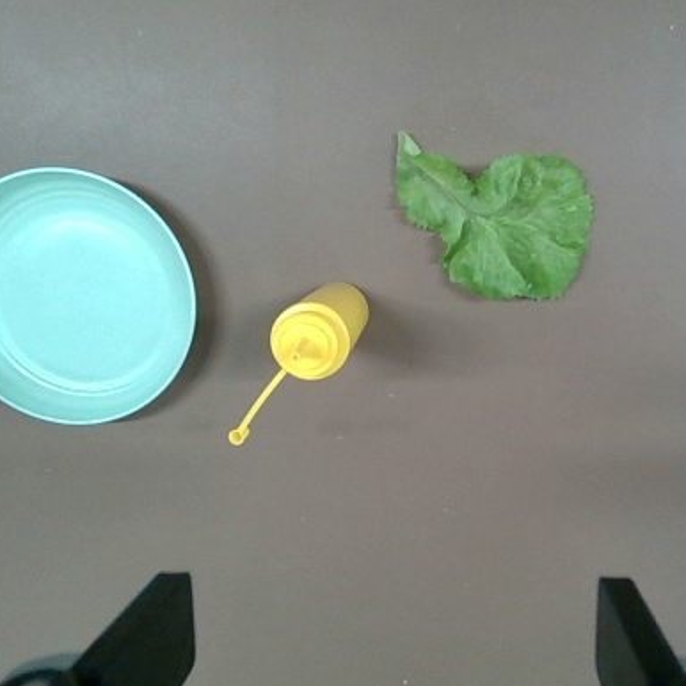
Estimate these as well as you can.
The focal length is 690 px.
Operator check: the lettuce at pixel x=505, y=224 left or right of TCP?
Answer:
Hmm, right.
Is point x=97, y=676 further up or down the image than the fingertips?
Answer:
In the image, point x=97, y=676 appears further down.
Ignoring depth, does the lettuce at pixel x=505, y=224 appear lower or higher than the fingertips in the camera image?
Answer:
In the camera image, the lettuce at pixel x=505, y=224 appears higher than the fingertips.
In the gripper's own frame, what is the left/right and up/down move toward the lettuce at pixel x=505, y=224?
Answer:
It's 5.9 cm to the right and 10.7 cm up.
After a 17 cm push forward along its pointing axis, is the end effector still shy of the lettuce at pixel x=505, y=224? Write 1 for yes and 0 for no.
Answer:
1
